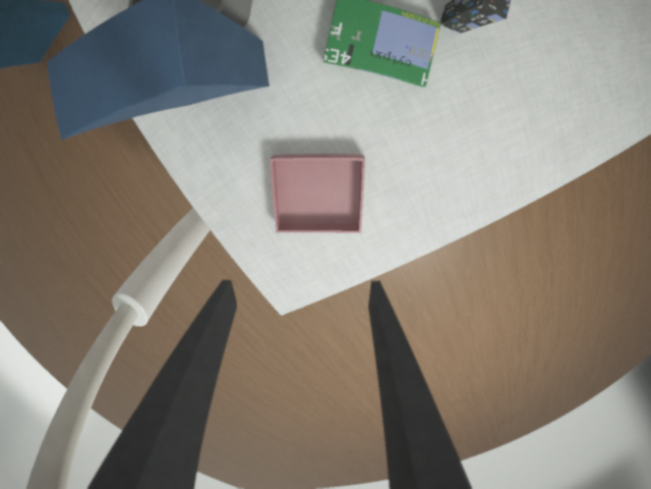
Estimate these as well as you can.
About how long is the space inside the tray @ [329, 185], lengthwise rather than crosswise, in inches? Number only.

4.3

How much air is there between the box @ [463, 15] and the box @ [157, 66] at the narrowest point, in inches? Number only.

8.4

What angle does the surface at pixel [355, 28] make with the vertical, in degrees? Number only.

90

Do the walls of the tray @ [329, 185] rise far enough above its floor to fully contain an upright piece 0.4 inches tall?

Yep.

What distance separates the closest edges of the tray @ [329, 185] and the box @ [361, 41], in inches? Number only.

4.1

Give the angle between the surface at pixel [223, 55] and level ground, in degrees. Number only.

90

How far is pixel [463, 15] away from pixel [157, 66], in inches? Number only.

11.2

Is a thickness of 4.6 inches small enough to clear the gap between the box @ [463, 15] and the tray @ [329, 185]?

Yep.

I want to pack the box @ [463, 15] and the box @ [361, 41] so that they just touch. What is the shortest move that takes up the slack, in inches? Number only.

0.2

